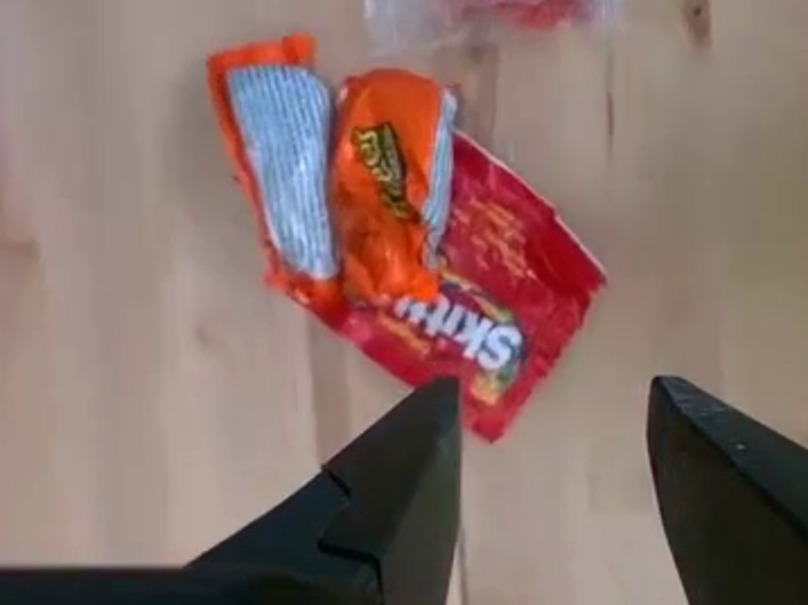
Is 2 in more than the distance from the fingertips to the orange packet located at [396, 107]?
No

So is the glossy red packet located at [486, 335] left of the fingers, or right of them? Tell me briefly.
Left, no doubt.

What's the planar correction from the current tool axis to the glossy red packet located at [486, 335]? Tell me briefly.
Shift 0.6 in left and 1.4 in down.

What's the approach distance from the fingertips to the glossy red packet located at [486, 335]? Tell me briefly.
Something like 4.4 in.

